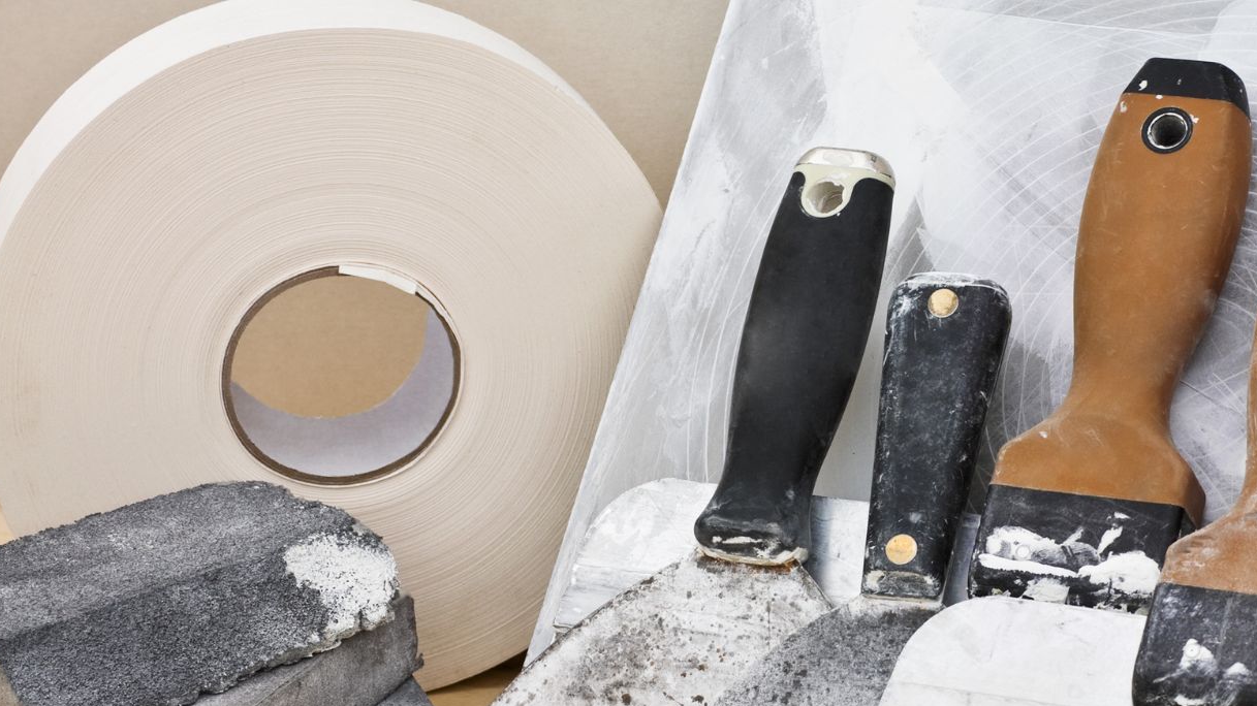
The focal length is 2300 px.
the tan rubber handle at (1143, 294) distance from lens	65.5 cm
max dimension of the tan rubber handle at (1143, 294)	12.6 cm
